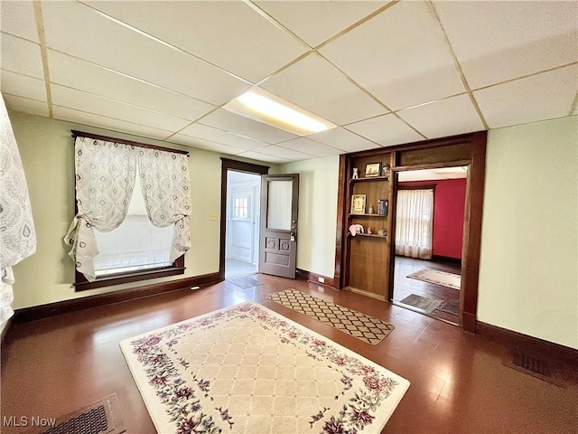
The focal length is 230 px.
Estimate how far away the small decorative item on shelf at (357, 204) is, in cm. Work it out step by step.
Opposite edges: (358, 194), (358, 214)
True size ≈ 37.0 cm
Apparent size = 214 − 194 = 20 px
Depth = focal length × true size ÷ apparent size = 230 × 37.0 ÷ 20 = 425.5 cm
